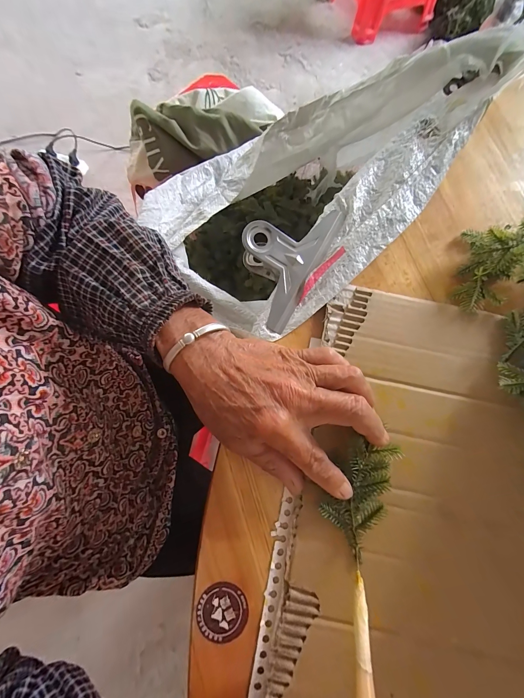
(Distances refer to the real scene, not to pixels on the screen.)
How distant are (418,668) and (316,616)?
70mm

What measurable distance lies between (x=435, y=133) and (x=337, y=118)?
0.17 m

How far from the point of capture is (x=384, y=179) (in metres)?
0.27

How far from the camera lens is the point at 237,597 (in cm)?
19.8

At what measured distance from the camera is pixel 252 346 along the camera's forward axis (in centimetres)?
21.1

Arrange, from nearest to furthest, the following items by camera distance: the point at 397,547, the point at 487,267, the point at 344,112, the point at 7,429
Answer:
the point at 7,429 < the point at 397,547 < the point at 487,267 < the point at 344,112

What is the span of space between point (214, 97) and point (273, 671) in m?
0.79

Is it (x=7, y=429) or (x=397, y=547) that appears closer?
(x=7, y=429)

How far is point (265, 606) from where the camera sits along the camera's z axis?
0.20 metres

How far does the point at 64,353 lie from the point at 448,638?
0.35 meters

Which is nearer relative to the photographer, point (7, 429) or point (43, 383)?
point (7, 429)

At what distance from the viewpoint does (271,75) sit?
1.18 m

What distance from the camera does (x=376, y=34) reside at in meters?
1.19

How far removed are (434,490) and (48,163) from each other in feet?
1.28

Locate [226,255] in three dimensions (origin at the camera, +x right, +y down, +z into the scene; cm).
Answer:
(-6.1, -16.4, 49.3)

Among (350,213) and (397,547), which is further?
(350,213)

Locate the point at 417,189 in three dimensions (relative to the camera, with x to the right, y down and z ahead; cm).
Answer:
(14.2, -14.6, 25.3)

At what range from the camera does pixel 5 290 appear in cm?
18.1

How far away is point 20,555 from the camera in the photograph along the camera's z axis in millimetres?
212

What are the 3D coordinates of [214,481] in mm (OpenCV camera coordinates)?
(-35, 98, 215)

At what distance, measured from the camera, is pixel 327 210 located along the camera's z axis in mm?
263

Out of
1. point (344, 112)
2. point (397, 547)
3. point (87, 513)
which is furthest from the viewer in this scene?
point (344, 112)

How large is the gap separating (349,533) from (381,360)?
12.7cm
